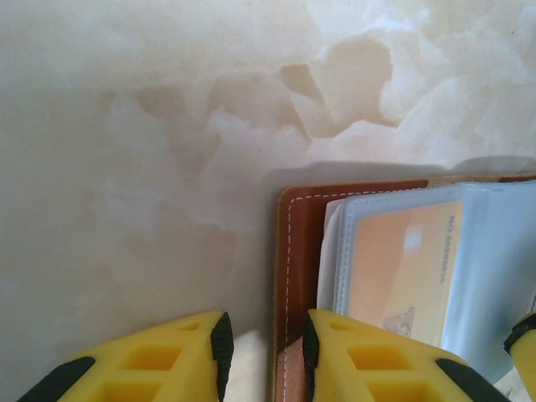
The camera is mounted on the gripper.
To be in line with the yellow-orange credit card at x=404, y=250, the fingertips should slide 4.3 centimeters right.
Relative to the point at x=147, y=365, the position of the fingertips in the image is higher.
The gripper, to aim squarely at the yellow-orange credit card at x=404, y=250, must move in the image up.
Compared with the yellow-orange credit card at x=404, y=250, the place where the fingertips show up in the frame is lower.
